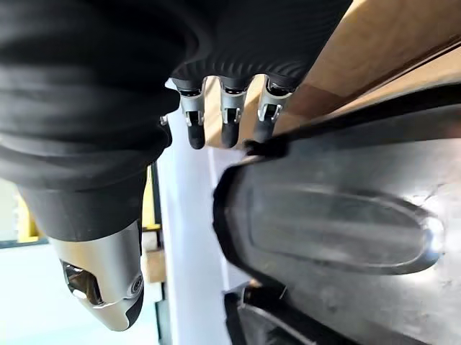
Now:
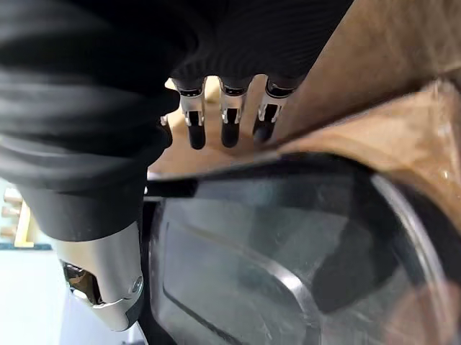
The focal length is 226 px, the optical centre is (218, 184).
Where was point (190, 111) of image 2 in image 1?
on the gripper
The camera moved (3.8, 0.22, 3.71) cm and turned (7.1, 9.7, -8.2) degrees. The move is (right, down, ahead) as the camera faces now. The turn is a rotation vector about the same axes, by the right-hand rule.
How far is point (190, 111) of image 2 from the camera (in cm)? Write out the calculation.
In image 1: it moves with the camera, so can't triangulate
Depth by eye ≈ 14.8 cm
